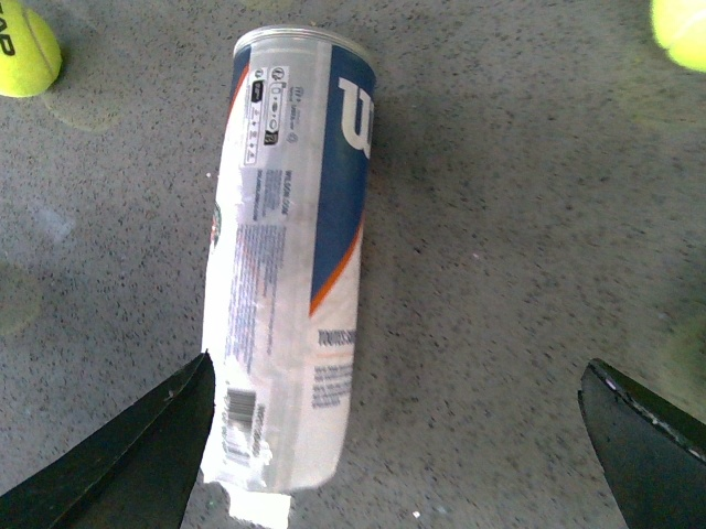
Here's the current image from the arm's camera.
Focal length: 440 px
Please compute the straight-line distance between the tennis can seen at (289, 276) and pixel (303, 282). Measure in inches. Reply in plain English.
The direct distance between the tennis can seen at (289, 276) and pixel (303, 282) works out to 0.3 inches.
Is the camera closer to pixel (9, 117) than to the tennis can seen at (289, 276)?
no
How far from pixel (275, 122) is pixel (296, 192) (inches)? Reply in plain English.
The segment joining pixel (296, 192) and pixel (275, 122) has a length of 1.3 inches.
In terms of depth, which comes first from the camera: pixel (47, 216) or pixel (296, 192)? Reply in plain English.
Depth-wise, of pixel (47, 216) and pixel (296, 192), the nearer is pixel (296, 192).
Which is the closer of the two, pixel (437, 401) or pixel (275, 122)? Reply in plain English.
Of pixel (437, 401) and pixel (275, 122), the one in front from the camera's view is pixel (275, 122).
